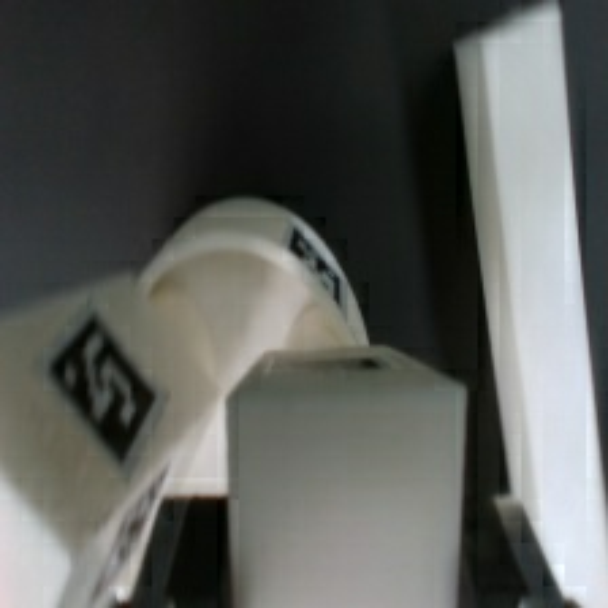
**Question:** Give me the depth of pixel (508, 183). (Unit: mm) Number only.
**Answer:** 118

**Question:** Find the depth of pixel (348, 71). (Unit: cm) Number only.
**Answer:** 14.5

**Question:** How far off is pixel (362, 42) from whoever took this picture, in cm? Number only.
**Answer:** 14.3

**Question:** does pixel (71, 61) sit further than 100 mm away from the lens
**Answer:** Yes

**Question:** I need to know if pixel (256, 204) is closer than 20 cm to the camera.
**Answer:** Yes

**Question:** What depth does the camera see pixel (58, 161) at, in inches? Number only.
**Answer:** 6.2

